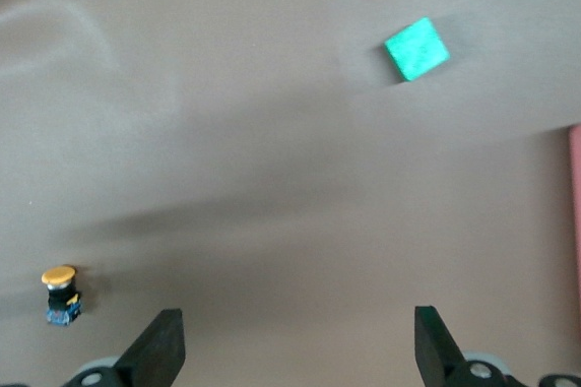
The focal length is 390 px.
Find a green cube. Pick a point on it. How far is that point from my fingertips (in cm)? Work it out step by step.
Where the fingertips would meet: at (299, 312), depth: about 16.4 cm
Green cube: at (416, 48), depth: about 40.0 cm
Forward = object depth - fingertip depth = 40.0 - 16.4 = 23.6 cm
Right of the fingertips: about 10.4 cm
Down from the fingertips: about -18.3 cm
Straight-line distance = sqrt(forward^2 + right^2 + down^2) = sqrt(23.6^2 + 10.4^2 + (-18.3)^2) = 31.6 cm
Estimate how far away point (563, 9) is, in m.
0.420
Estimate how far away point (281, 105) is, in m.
0.477
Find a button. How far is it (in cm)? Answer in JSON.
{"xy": [62, 295], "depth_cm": 54.2}
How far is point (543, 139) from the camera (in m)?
0.456
